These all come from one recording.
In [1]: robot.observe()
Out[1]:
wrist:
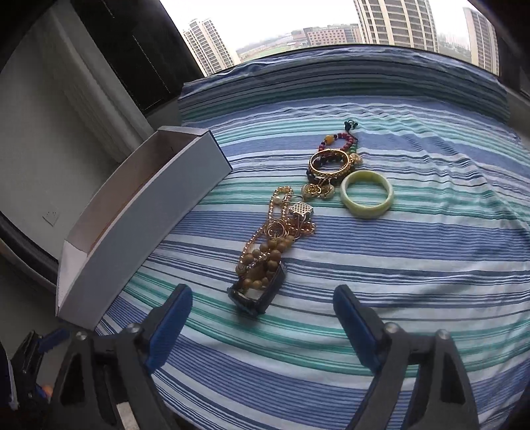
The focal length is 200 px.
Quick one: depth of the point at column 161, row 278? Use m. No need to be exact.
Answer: 0.30
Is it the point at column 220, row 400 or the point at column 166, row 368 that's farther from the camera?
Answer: point at column 166, row 368
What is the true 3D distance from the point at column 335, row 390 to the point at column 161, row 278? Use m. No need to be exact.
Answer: 0.30
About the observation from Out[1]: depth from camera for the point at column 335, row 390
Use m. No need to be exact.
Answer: 0.14
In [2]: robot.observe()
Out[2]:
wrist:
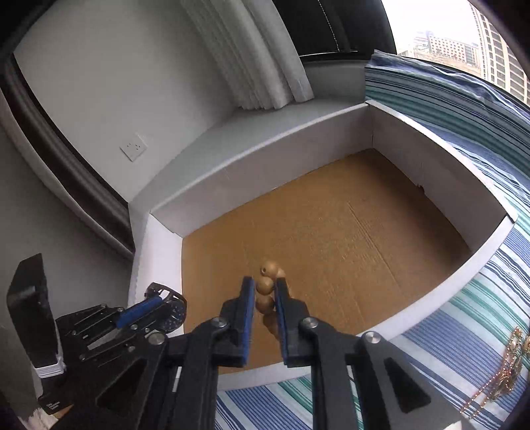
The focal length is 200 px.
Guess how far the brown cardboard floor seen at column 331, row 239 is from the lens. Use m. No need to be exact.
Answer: 0.28
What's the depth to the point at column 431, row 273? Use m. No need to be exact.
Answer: 0.18
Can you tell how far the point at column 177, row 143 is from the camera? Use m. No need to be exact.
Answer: 0.75
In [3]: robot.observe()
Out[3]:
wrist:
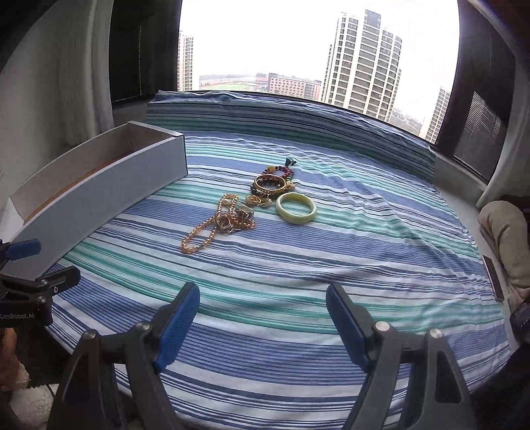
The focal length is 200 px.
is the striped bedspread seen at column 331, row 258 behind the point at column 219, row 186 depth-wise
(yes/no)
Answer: No.
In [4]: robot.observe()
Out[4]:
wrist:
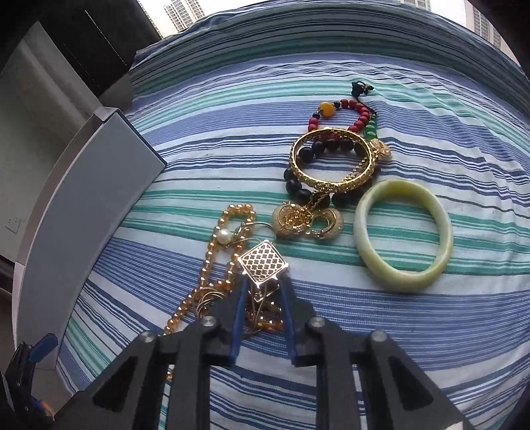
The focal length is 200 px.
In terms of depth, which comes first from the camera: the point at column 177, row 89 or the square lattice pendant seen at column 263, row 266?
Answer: square lattice pendant seen at column 263, row 266
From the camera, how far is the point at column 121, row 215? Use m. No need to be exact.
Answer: 0.21
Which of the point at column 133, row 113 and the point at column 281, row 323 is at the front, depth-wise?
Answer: point at column 281, row 323
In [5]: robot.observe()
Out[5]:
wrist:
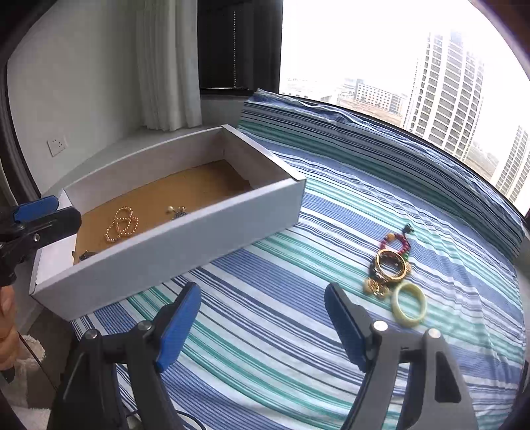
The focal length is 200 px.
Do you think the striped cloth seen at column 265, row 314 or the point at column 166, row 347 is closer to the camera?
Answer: point at column 166, row 347
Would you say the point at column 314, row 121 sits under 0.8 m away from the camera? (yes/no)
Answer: Yes.
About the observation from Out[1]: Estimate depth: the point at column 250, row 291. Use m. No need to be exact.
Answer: 0.23
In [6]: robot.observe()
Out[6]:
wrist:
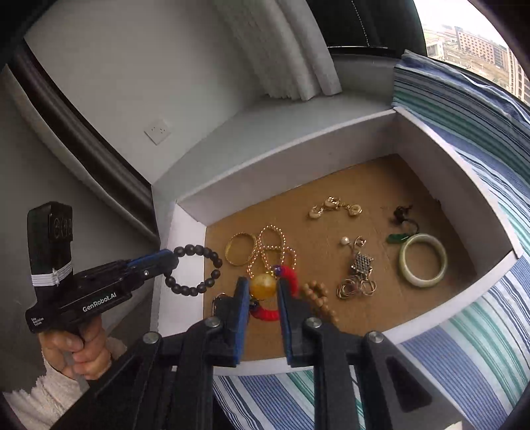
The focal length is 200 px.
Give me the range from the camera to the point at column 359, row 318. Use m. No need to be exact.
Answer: 0.22
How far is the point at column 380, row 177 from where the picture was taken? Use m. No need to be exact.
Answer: 0.31
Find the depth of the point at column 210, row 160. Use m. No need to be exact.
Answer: 0.64
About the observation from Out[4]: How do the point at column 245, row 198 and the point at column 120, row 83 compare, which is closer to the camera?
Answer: point at column 245, row 198
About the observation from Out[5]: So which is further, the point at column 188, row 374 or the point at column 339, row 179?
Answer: point at column 339, row 179
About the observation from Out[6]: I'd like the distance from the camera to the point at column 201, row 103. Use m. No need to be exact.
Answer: 0.70
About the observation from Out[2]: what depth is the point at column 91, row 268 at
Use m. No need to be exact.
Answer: 0.60
